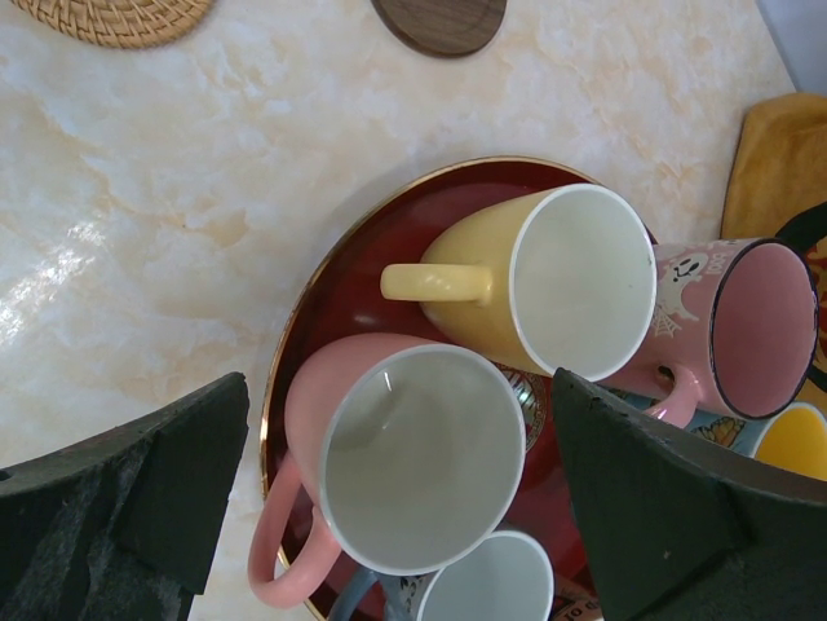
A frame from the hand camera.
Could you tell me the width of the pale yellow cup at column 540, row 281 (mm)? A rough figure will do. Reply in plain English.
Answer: The pale yellow cup at column 540, row 281 is roughly 69mm across.
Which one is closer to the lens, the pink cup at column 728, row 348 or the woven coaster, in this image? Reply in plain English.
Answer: Comparing how far the pink cup at column 728, row 348 and the woven coaster are from the camera, the nearer is the woven coaster.
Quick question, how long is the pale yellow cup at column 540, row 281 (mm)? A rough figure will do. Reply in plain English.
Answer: The maximum extent of the pale yellow cup at column 540, row 281 is roughly 111mm.
